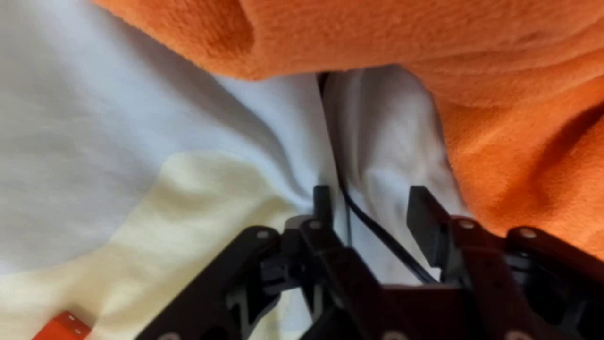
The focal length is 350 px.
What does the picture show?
A black gripper is held over pale white and yellow fabric, with a fuzzy orange cloth, a thin dark cord and a small red-orange object nearby.
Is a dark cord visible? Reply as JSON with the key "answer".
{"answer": "yes"}
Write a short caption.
A black gripper reaches toward rumpled, brightly coloured fabric.
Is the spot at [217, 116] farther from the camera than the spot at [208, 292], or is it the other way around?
Looks like the spot at [217, 116].
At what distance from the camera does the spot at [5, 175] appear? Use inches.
Roughly 6.0 in from the viewpoint.
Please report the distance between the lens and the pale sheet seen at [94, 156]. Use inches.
6.3 in from the camera.
